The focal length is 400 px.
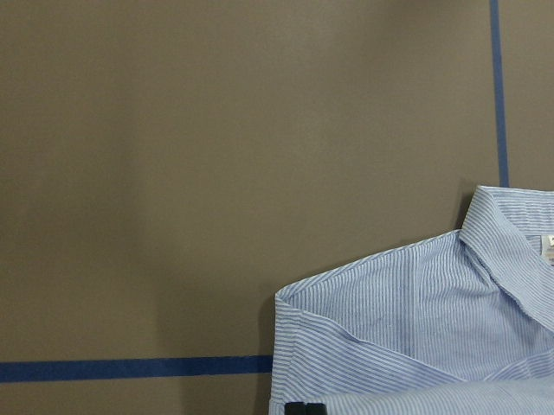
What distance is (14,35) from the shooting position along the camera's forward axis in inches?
8.62

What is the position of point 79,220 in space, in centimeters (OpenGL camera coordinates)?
(-10.7, -0.6, -21.6)

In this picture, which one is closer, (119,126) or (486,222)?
(119,126)

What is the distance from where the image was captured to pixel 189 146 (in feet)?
0.792

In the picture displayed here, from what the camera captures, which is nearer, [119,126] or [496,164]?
[119,126]

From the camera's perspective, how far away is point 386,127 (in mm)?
289

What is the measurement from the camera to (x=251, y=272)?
24.3cm

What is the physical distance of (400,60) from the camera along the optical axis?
30.2 centimetres

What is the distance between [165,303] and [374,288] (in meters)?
0.133

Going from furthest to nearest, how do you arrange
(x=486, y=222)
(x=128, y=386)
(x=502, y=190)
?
(x=502, y=190)
(x=486, y=222)
(x=128, y=386)

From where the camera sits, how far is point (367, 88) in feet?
0.948

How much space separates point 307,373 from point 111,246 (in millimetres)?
131

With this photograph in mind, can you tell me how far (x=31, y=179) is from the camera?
212 millimetres

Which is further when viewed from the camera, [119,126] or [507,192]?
[507,192]

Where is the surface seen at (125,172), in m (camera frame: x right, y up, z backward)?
(-0.086, 0.021, -0.228)

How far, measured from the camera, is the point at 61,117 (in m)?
0.220

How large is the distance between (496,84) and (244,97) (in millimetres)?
217

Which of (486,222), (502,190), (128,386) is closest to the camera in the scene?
(128,386)

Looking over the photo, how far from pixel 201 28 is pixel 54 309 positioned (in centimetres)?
18.5

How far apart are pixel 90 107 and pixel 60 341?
127 mm

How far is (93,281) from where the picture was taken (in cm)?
21.5

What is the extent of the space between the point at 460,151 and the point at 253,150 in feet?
0.540

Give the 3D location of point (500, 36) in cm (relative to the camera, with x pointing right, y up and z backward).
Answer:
(18.9, 14.7, -34.0)
